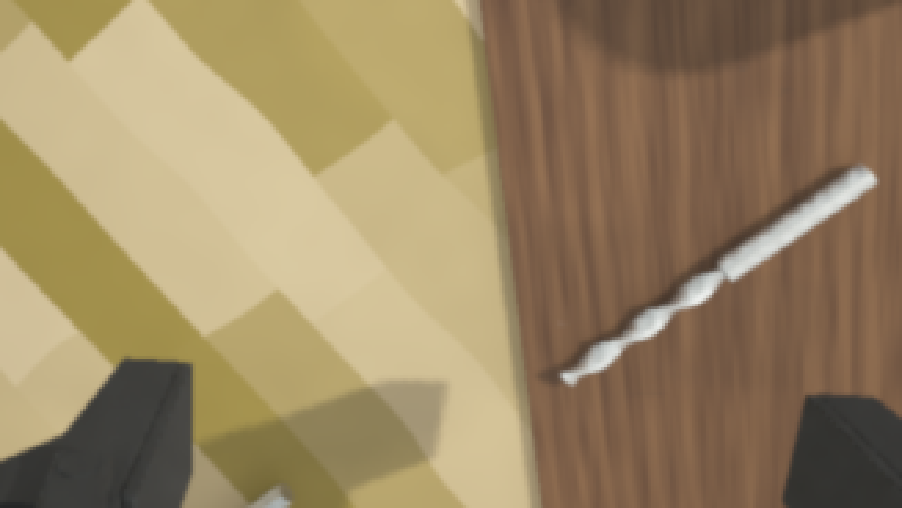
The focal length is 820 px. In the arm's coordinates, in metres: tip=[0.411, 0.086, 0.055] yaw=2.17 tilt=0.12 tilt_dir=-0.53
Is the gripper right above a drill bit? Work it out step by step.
Drill bit: at (735, 263)
Where the gripper would land: (484, 284)
Offset right in the image: about 0.048 m
Offset up in the image: about 0.013 m
Image right, in the arm's axes = (cos(yaw), sin(yaw)) = (cos(2.17), sin(2.17)) = (-0.564, 0.826)
Image up, in the arm's axes = (-sin(yaw), cos(yaw)) = (-0.826, -0.564)
Move = offset right * image right + offset up * image up = 0.048 * (-0.564, 0.826) + 0.013 * (-0.826, -0.564) = (-0.038, 0.032) m
Target = tip + move = (0.411, 0.086) + (-0.038, 0.032) = (0.373, 0.118) m
Distance to move = sqrt((-0.038)^2 + 0.032^2) = 0.050 m
Lined up (within 0.02 m)? 0.050 >= 0.02, so no
